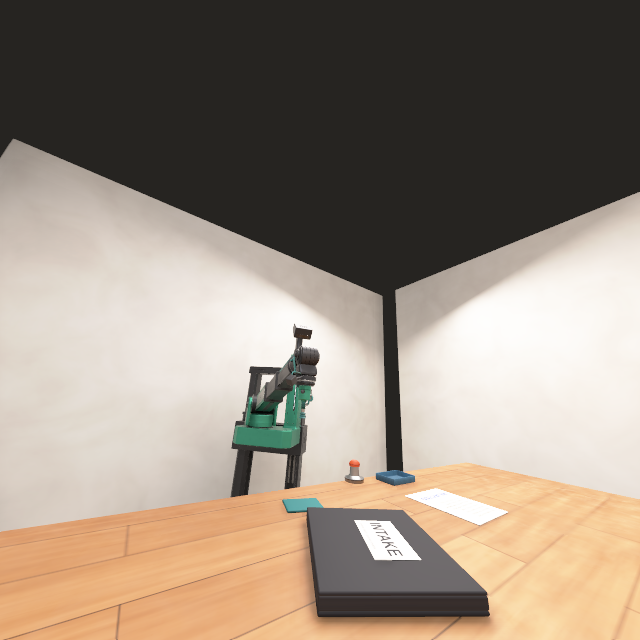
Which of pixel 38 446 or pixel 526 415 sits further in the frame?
pixel 526 415

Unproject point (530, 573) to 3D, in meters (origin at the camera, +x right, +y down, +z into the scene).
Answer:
(0.375, 0.452, 0.433)

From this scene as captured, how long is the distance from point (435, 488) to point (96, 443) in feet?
5.91

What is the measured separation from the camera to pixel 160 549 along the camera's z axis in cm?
43.2

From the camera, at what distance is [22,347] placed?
1.33 meters

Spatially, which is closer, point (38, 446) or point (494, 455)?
point (38, 446)

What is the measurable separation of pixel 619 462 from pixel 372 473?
1794 mm

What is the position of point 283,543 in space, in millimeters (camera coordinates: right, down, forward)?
(-71, 437, 475)

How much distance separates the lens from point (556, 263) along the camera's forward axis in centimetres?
185.8

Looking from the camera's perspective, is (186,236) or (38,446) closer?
(38,446)

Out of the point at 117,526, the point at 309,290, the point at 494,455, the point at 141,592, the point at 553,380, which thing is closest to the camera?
the point at 141,592

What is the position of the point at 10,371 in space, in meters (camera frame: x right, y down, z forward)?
(-1.644, 0.274, 1.291)

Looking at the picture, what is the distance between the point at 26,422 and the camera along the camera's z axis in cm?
128.2

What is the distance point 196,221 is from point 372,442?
2741 mm

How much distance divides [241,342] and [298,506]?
1.56m

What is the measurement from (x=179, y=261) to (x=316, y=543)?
202.9 cm

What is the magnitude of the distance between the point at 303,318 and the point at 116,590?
7.111 ft

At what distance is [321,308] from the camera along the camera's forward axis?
103.71 inches

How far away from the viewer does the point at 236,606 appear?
0.32 m

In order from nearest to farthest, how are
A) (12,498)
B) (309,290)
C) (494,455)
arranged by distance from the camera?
(12,498), (494,455), (309,290)

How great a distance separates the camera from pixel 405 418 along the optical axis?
2.58m

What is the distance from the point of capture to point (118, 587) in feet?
1.12

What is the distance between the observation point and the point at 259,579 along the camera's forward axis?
376mm
